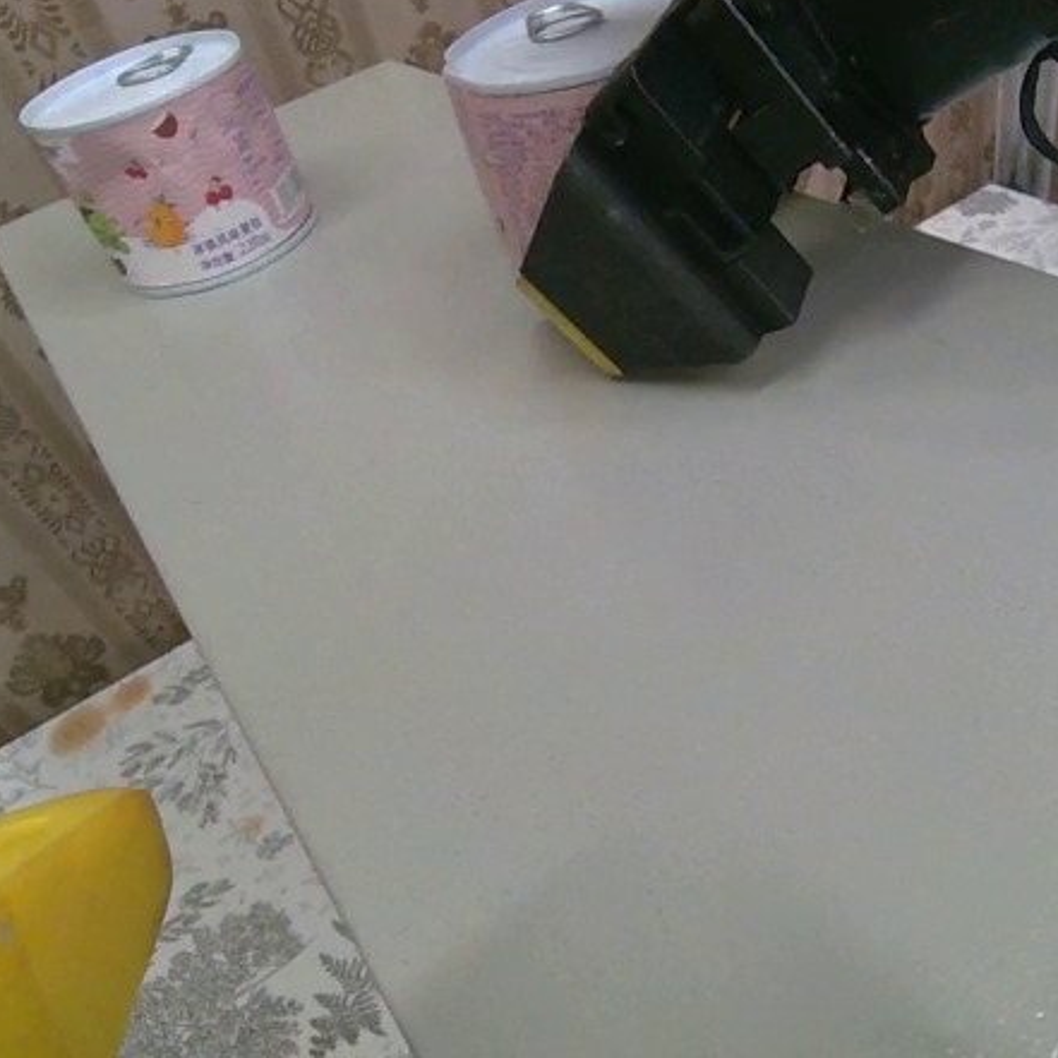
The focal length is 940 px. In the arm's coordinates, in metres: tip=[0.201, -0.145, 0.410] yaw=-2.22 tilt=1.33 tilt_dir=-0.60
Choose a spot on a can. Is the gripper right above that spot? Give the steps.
Can: at (164, 145)
Spot straight below the gripper: (701, 1012)
Gap right in the image ≈ -0.143 m
Gap up in the image ≈ 0.240 m
Image right, in the arm's axes = (cos(yaw), sin(yaw)) = (cos(-2.22), sin(-2.22)) = (-0.605, -0.797)
Image up, in the arm's axes = (-sin(yaw), cos(yaw)) = (0.797, -0.605)
Move = gap right * image right + gap up * image up = -0.143 * (-0.605, -0.797) + 0.240 * (0.797, -0.605) = (0.278, -0.031) m
Target = tip + move = (0.201, -0.145) + (0.278, -0.031) = (0.479, -0.176) m
Length of the move = sqrt(0.278^2 + (-0.031)^2) = 0.280 m
Lined up (within 0.02 m)? 0.280 >= 0.02, so no
